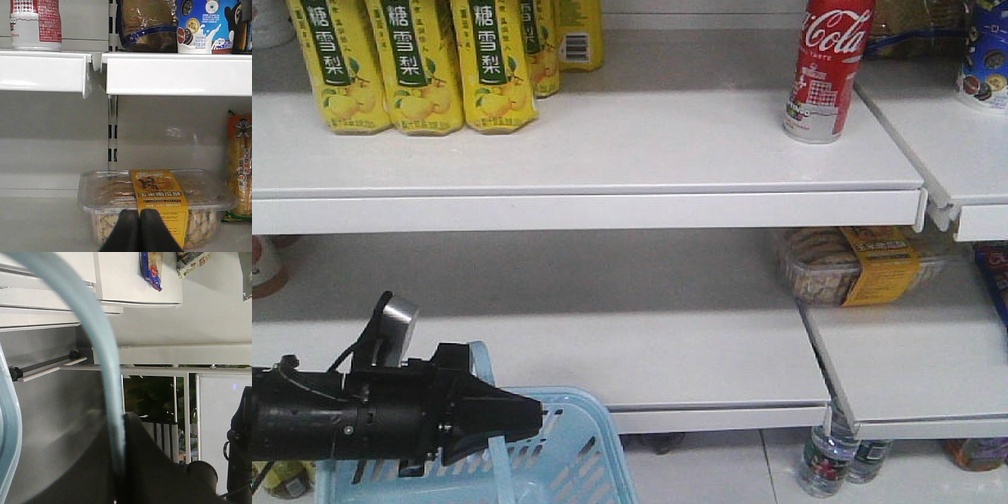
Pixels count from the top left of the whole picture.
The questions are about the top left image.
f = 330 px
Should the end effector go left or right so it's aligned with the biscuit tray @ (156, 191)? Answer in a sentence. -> With respect to the fingers, the biscuit tray @ (156, 191) is located on the right.
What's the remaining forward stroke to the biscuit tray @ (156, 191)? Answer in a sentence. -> Looking down the gripper's axis, the fingertips are behind the biscuit tray @ (156, 191) by 13.6 inches.
